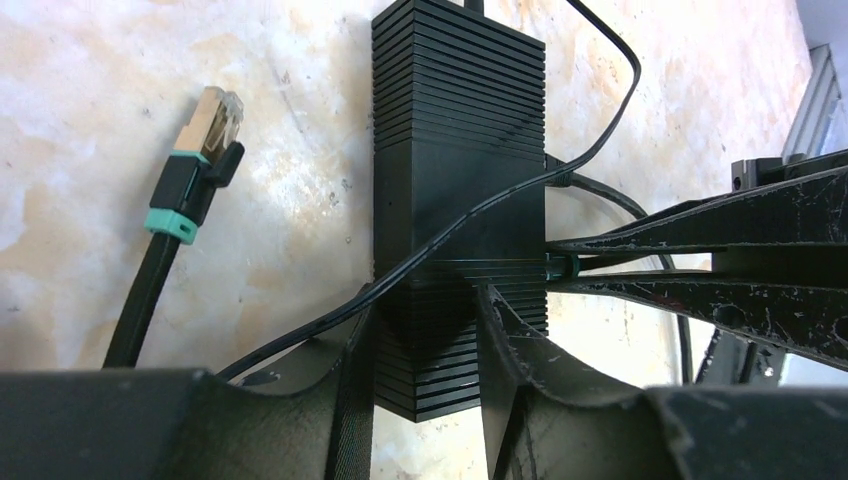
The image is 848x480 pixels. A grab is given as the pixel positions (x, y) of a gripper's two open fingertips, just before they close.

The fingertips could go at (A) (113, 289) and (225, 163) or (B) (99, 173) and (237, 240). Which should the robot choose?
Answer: B

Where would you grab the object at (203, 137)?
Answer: [[96, 184], [243, 239]]

